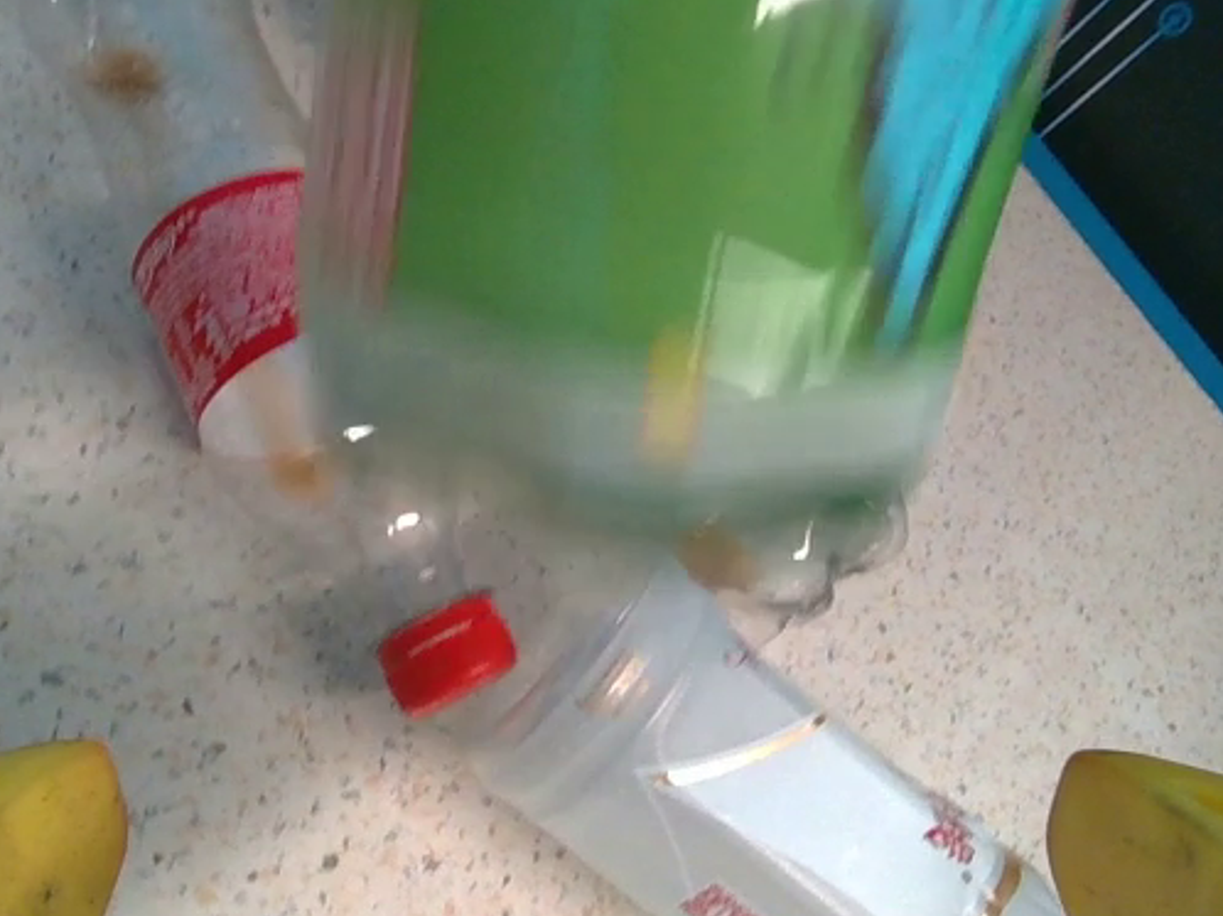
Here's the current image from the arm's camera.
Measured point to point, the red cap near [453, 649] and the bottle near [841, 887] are 97 millimeters apart.
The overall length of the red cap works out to 27 millimeters.
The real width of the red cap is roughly 18 millimeters.
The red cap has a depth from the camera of 200 millimeters.
